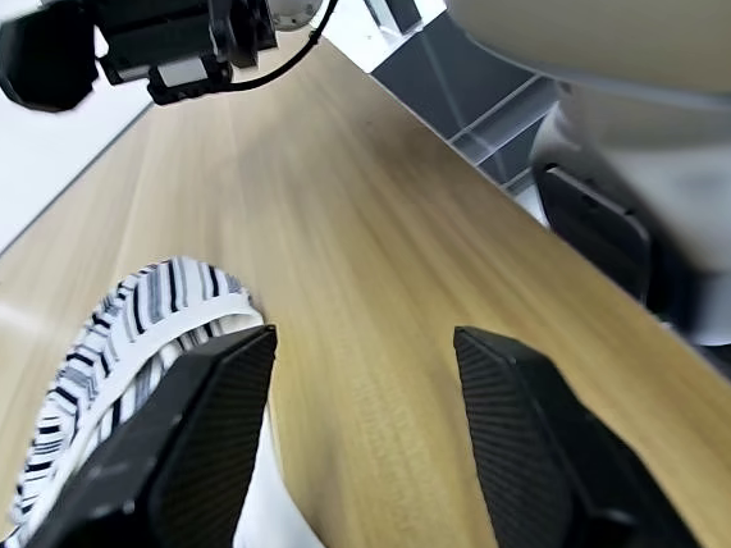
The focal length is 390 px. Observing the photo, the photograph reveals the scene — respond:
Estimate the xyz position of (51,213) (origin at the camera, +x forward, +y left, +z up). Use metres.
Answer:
(0.621, 0.506, 0.098)

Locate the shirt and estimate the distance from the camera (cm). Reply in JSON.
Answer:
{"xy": [108, 343], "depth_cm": 18.9}

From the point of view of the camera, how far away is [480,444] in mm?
85

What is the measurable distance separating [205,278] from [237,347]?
129 millimetres

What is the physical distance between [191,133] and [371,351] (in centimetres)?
41.6

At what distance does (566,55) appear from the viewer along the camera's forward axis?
0.382 ft

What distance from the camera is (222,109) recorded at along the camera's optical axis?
0.445 metres

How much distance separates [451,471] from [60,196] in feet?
2.611

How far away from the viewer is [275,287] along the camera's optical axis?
0.209 meters

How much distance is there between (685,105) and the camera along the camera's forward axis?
0.356 feet

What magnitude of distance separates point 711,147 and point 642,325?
2.22 inches

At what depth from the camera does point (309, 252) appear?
211 mm

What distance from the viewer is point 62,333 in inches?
12.97

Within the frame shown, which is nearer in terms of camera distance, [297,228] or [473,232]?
[473,232]

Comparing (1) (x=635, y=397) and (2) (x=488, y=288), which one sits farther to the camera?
(2) (x=488, y=288)

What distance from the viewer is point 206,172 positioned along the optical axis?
363mm

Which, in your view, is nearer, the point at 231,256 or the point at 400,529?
the point at 400,529

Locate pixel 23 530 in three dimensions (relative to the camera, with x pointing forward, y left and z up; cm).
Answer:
(16.2, 15.3, -11.4)
